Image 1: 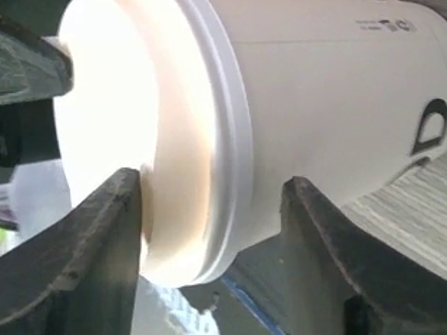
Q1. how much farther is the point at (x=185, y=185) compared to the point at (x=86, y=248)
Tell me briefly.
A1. Estimated 1.6 inches.

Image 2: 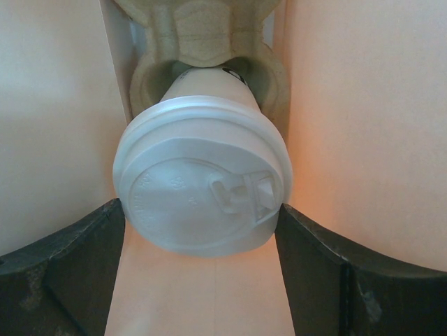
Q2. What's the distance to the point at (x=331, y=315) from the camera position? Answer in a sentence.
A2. It's 3.3 inches away.

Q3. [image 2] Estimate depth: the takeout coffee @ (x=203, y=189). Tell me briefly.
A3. Looks like 5.0 inches.

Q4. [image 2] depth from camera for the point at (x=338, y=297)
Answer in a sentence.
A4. The point at (x=338, y=297) sits about 3.2 inches away.

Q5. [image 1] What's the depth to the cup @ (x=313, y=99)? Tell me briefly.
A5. Depth: 6.1 inches.

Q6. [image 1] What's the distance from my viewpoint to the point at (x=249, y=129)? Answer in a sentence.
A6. The camera is 5.5 inches from the point at (x=249, y=129).

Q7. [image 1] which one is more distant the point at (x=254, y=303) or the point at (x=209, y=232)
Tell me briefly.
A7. Probably the point at (x=254, y=303).

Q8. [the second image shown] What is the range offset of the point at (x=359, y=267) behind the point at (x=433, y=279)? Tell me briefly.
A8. Roughly 0.9 inches.

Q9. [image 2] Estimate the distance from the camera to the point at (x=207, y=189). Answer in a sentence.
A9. I'd estimate 5.0 inches.

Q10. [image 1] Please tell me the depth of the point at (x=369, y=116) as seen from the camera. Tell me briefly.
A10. 6.7 inches from the camera.

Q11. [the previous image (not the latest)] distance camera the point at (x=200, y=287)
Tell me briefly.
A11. Roughly 15.4 inches.

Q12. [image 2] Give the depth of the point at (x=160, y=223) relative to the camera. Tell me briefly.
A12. Around 5.3 inches.

